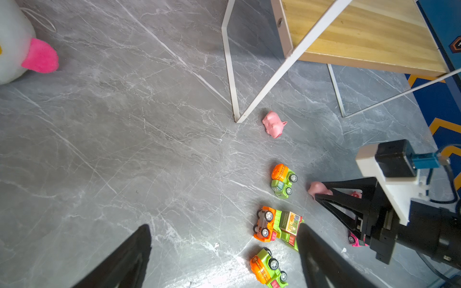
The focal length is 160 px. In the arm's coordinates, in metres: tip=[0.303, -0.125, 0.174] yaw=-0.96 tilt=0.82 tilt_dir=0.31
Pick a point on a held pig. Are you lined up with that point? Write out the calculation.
Held pig: at (318, 189)
Where the gripper would land if it went straight down: (192, 210)
Offset right in the image ≈ 0.226 m
Offset up in the image ≈ 0.030 m
Image right, in the arm's axes = (cos(yaw), sin(yaw)) = (cos(-0.96), sin(-0.96)) = (0.574, -0.819)
Image up, in the arm's axes = (-sin(yaw), cos(yaw)) = (0.819, 0.574)
Move = offset right × image right + offset up × image up = 0.226 × (0.574, -0.819) + 0.030 × (0.819, 0.574) = (0.154, -0.168) m
New position = tip + move = (0.303, -0.125) + (0.154, -0.168) = (0.457, -0.293) m
Distance to move = √(0.154² + (-0.168)²) = 0.228 m
Lined up (within 0.02 m)? 0.228 ≥ 0.02, so no
